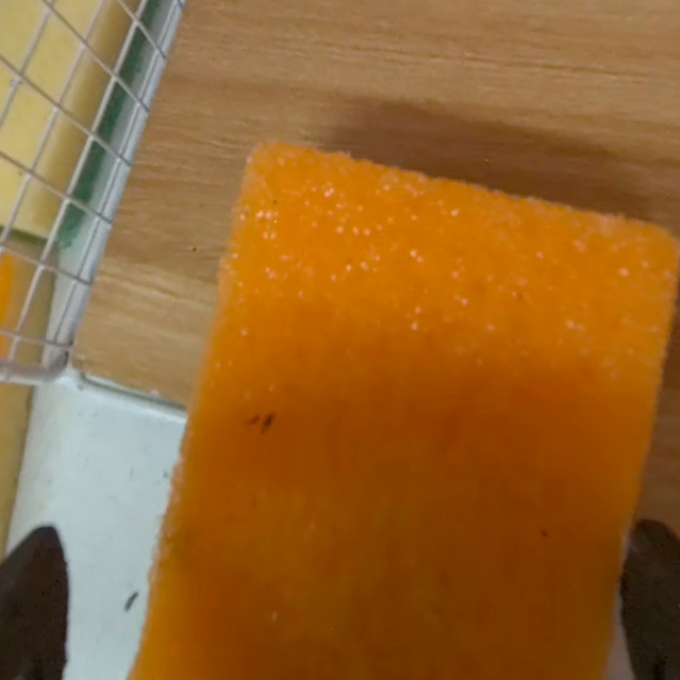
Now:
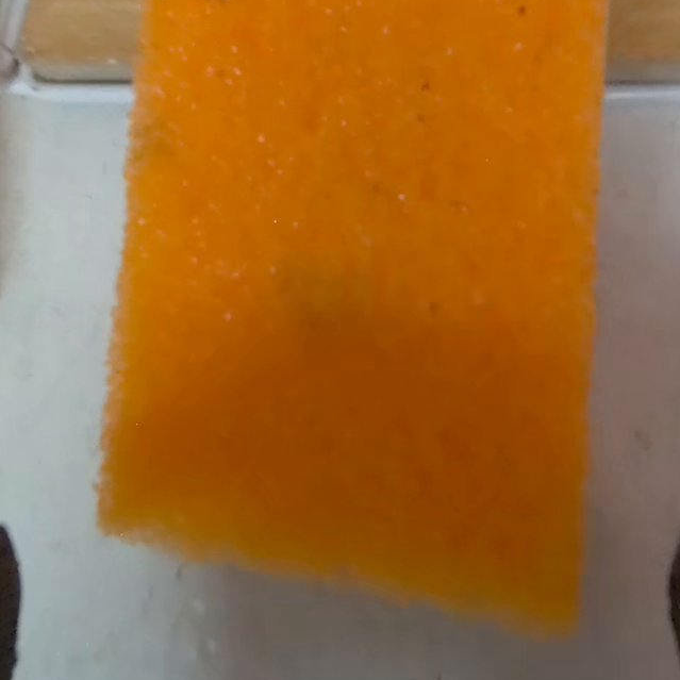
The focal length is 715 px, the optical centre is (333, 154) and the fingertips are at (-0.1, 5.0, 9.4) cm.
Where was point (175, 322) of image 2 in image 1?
out of view
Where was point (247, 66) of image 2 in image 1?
[279, 502]
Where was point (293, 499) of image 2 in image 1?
out of view
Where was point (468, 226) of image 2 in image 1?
out of view
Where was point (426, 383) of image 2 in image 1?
out of view
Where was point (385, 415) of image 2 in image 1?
out of view
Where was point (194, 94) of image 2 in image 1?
[224, 515]
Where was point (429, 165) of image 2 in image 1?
[436, 659]
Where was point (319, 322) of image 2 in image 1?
out of view
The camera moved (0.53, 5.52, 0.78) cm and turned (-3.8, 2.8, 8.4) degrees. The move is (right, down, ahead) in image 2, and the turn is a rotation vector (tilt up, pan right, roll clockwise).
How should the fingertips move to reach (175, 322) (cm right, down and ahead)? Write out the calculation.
Same point in image 1: out of view, so can't triangulate
Depth ≈ 10.3 cm
Right of the camera = (x - centre x) · depth / focal length = (175 - 333) · 10.3 / 715 = -2.3 cm
Down from the camera = (y - centre y) · depth / focal length = (322 - 154) · 10.3 / 715 = 2.4 cm
Offset = (right, down, depth) - fingertips = (-2.3, 2.4, 10.3) - (-0.1, 5.0, 9.4) = (-2.2, -2.6, 0.9) cm
Between the fingers? no
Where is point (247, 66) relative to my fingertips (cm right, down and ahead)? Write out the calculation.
Same point in image 1: (279, 502)
Lens distortion: small
With the camera's turn undone = (279, 502) rotated by (3.8, -2.8, -8.4) degrees = (293, 453)
Disparity in y = 453 - 66 = 387 px
Pixels from centre = 453 - 154 = 299 px
Depth = (focal length · move down - pixels from centre · move ahead) / disparity = (715 · 5.52 - 299 · 0.78) / 387 = (3946.8 - 233.22) / 387 = 3713.58 / 387 = 9.6 cm
Right of the camera = (x - centre x) · depth / focal length = (247 - 333) · 9.6 / 715 = -1.2 cm
Down from the camera = (y - centre y) · depth / focal length = (66 - 154) · 9.6 / 715 = -1.2 cm
Offset = (right, down, depth) - fingertips = (-1.2, -1.2, 9.6) - (-0.1, 5.0, 9.4) = (-1.1, -6.2, 0.2) cm
Between the fingers? no
